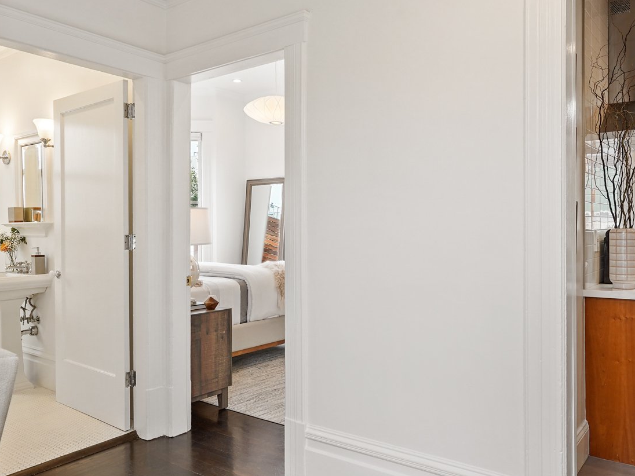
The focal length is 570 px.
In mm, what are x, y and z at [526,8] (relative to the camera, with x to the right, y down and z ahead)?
(750, -820, 1991)

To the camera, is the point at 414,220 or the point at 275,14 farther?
the point at 275,14

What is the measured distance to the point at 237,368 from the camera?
4.93 meters

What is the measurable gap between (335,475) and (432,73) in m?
1.80

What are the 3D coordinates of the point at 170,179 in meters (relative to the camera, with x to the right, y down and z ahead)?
(-0.85, -0.34, 3.35)

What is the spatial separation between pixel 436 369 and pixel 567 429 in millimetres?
523

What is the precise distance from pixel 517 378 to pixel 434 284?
0.47 m

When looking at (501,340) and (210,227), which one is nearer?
(501,340)

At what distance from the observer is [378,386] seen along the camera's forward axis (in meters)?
2.44

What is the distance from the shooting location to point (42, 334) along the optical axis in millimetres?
4376

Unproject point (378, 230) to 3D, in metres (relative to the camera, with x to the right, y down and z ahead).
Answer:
(0.27, -0.03, 2.43)

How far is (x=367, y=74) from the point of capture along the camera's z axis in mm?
2455

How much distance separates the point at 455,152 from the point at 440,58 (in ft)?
1.25

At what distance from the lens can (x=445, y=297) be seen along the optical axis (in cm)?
223

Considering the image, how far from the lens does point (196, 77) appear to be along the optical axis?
10.7 feet

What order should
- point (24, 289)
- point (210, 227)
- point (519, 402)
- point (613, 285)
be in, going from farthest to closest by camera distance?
point (210, 227) > point (24, 289) > point (613, 285) > point (519, 402)

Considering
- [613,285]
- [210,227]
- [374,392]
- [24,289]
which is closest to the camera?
[374,392]

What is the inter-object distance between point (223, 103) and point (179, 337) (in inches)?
171

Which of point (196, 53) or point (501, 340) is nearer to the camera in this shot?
point (501, 340)

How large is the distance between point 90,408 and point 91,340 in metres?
0.42

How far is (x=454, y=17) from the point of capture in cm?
219

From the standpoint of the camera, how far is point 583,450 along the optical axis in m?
2.79

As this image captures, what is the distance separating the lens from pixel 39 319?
14.4 feet
